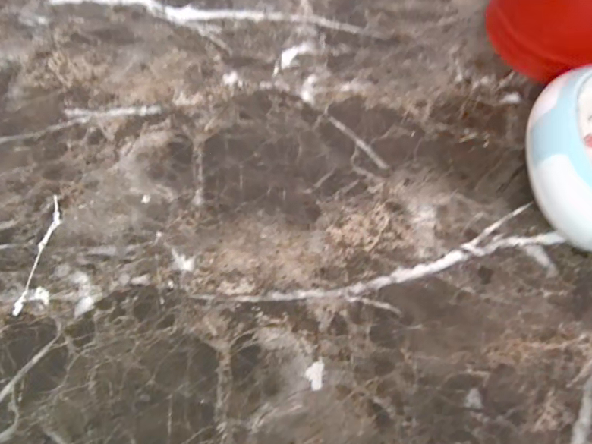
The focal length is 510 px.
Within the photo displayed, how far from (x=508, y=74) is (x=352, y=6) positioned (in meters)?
0.10

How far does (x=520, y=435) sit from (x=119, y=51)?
0.28 m

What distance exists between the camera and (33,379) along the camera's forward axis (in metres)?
0.22

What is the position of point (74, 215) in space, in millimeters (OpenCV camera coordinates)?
(-100, -2, 255)

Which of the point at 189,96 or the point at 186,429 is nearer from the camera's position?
the point at 186,429

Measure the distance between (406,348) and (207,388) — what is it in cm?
8.5

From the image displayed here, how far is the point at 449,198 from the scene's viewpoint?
0.25m

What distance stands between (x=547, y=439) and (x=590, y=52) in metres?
0.19

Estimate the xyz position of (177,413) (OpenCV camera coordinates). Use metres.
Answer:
(-0.045, 0.071, 0.210)

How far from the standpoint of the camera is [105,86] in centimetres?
29.3

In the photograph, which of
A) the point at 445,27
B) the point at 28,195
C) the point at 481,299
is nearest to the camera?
the point at 481,299

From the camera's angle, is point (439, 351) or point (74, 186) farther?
point (74, 186)

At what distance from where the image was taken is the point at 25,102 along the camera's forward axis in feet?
0.95

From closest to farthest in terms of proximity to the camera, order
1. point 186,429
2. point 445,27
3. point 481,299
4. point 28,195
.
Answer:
point 186,429, point 481,299, point 28,195, point 445,27

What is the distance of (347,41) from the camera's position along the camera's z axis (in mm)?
307

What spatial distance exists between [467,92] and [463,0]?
75 millimetres

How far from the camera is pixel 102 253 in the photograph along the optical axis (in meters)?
0.24

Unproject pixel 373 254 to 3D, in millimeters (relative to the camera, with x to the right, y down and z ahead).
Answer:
(38, 15, 240)

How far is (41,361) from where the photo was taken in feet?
0.73

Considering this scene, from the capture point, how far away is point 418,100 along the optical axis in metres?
0.28

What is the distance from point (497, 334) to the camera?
21.9 cm

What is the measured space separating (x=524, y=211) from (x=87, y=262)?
0.21m
